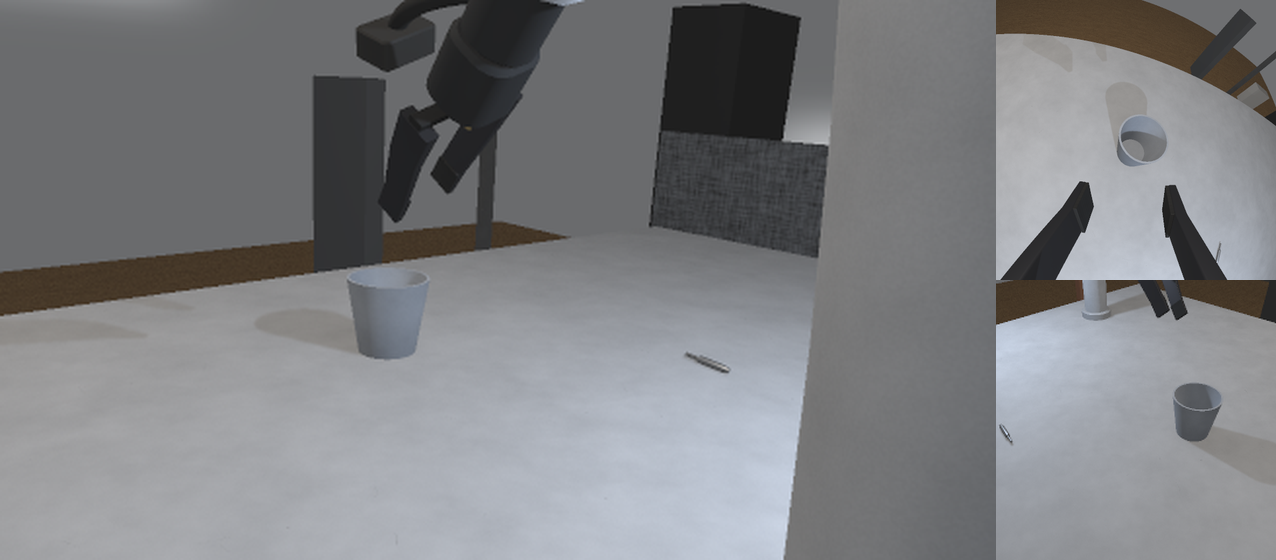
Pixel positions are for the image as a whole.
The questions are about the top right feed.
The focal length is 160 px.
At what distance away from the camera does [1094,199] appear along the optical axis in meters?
0.248

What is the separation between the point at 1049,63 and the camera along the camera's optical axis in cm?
31.9

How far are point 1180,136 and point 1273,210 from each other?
51.0 cm

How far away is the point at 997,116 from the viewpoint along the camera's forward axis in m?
0.235

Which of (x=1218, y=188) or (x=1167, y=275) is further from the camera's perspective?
(x=1218, y=188)

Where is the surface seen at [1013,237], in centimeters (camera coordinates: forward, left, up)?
(17.2, 21.4, -16.4)

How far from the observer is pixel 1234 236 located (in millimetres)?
298

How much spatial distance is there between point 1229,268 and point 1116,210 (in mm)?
355

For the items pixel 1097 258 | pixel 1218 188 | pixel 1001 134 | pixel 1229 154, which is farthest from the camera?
pixel 1229 154

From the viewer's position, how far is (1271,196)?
16.04 inches

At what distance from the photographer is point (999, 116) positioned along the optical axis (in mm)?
236

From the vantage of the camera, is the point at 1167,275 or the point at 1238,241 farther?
the point at 1238,241

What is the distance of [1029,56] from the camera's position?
0.308 metres

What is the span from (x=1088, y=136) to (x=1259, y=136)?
0.634 metres

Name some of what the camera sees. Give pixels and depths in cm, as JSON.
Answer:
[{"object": "cup", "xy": [1141, 141], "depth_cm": 30.3}, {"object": "plug", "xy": [1218, 254], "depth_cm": 26.1}]

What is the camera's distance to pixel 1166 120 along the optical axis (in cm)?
35.9

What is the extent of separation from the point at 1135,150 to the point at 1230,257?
38.1cm

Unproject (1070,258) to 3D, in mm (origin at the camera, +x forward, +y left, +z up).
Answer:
(192, 115, -198)
